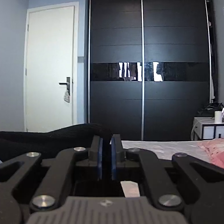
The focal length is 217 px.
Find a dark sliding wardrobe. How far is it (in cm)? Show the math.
Pixel: (148, 66)
Endpoints: (89, 67), (210, 67)
Apparent size = 210 − 89 = 121 px
True size ≈ 164.2 cm
Depth = focal length × true size / apparent size = 217 × 164.2 / 121 = 294.5 cm
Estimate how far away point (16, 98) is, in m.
2.863
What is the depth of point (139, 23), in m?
2.804
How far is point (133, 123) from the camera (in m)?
2.806
